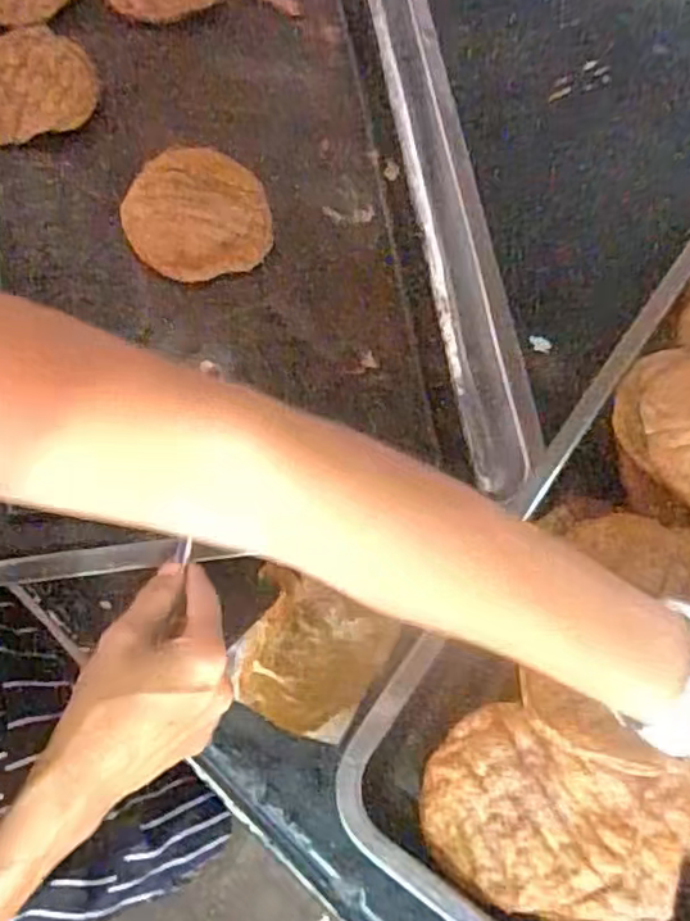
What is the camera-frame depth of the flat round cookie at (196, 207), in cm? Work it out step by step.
Edges: (118, 216), (273, 216)
Physical size across the line of sight ≈ 11.0 cm
Apparent size = 273 − 118 = 155 px
Focal length ≈ 770 px
Distance = focal length × physical size ÷ apparent size = 770 × 11.0 ÷ 155 = 54.6 cm
